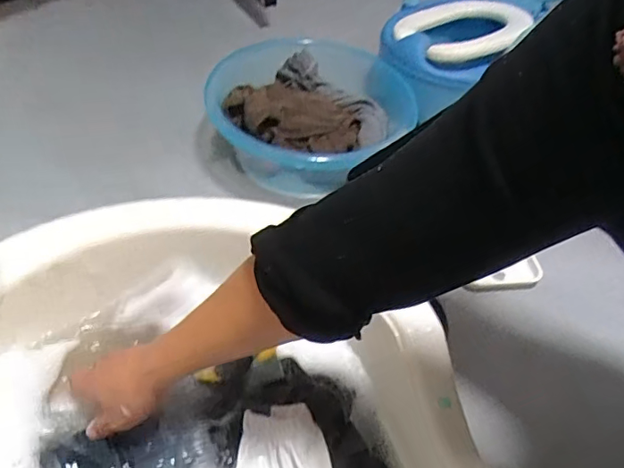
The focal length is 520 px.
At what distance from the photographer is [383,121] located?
0.986 metres

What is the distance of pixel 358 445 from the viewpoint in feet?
1.702

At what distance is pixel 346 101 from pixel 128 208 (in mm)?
570

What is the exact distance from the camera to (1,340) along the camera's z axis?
0.518m

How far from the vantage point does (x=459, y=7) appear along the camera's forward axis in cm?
109.5

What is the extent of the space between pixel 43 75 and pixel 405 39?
0.949 meters

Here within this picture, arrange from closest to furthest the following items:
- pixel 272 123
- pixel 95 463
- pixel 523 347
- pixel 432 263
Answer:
pixel 432 263
pixel 95 463
pixel 523 347
pixel 272 123

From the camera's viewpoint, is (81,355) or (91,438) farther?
(81,355)

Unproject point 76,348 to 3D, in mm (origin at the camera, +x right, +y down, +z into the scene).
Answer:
(-268, 130, 585)

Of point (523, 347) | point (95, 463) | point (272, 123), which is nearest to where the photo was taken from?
point (95, 463)

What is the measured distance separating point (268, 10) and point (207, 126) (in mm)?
450

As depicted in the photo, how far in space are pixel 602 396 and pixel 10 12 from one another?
1410 millimetres

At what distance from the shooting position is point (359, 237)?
333 mm

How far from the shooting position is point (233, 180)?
3.093 ft

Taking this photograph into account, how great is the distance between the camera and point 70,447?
506 mm

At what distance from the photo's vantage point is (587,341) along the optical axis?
76.3 cm

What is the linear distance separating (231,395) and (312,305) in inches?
10.02

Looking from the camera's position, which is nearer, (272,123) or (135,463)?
(135,463)

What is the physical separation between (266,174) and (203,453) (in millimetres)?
551

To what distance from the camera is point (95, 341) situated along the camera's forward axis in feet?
1.948

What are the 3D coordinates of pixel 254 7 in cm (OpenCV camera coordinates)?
(-14.0, -55.4, 128.9)

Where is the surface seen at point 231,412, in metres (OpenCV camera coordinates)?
(-0.085, 0.188, 0.545)

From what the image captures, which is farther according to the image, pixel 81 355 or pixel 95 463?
pixel 81 355
